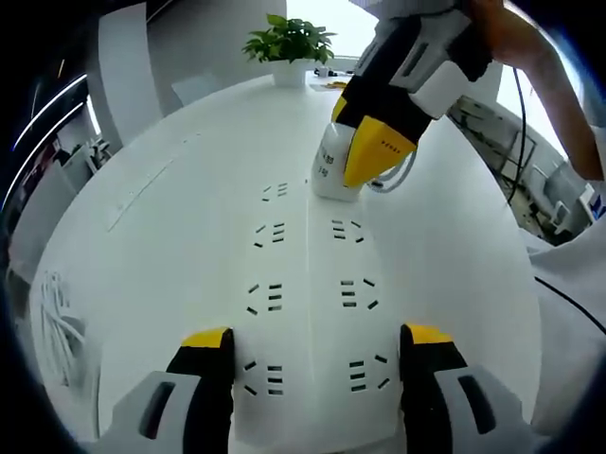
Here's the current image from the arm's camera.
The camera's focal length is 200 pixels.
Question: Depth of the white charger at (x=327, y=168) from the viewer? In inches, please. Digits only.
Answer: 5

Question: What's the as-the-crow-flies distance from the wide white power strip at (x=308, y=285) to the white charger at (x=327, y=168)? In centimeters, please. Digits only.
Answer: 8

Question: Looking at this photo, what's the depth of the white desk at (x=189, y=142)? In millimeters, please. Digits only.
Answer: 323

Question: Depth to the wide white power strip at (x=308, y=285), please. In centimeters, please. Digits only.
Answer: 11

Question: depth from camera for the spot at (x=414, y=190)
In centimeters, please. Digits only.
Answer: 20

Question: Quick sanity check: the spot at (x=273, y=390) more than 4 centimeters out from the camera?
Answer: Yep

